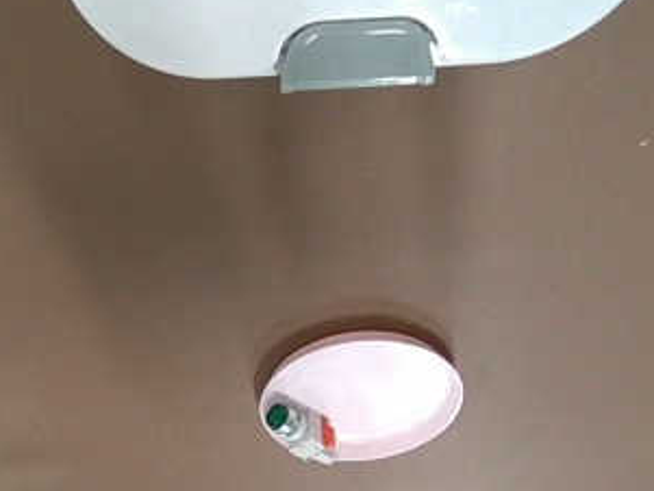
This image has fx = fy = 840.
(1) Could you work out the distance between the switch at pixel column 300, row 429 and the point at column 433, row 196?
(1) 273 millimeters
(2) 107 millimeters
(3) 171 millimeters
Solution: (1)
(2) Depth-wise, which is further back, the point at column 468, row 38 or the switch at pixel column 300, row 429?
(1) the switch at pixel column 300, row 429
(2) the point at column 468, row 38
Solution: (1)
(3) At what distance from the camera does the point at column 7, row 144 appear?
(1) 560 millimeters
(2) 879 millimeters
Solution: (1)
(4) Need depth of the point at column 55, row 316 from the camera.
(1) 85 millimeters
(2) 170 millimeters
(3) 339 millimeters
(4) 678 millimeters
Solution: (4)
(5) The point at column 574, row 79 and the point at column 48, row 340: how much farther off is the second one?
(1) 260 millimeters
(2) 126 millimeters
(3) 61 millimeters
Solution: (2)
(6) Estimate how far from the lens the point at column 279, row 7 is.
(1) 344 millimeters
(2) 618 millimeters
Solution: (1)
